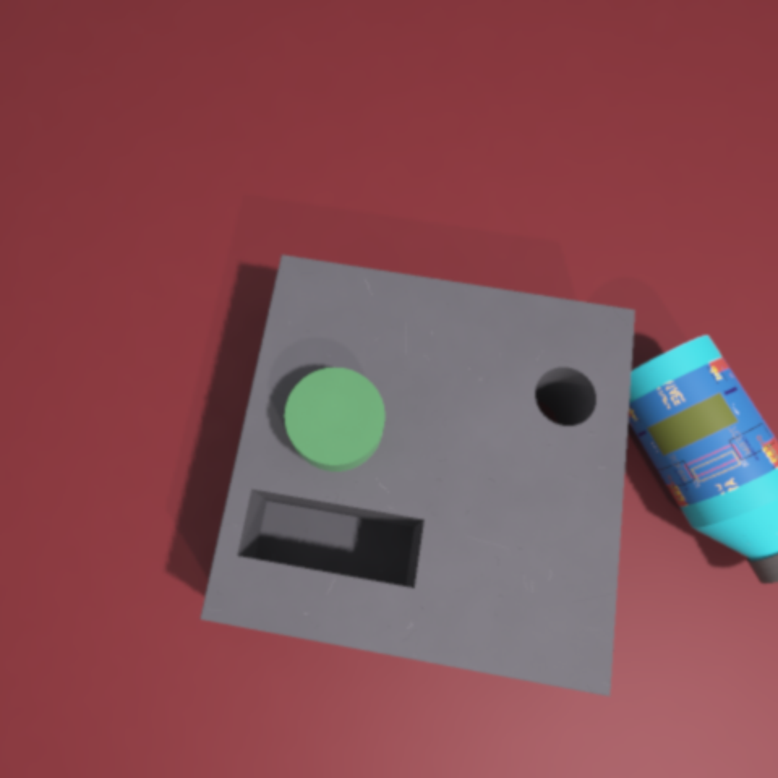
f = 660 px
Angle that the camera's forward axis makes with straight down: 16 degrees
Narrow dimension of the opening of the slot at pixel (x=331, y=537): 3.4 centimeters
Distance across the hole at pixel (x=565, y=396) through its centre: 3.3 centimeters
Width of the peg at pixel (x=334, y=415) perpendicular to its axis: 5.0 centimeters
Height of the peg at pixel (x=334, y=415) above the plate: 2.2 centimeters
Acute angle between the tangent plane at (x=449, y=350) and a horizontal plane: 0 degrees
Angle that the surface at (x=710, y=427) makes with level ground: 19 degrees
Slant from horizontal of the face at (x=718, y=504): 52 degrees
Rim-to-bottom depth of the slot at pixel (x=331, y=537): 6.1 centimeters
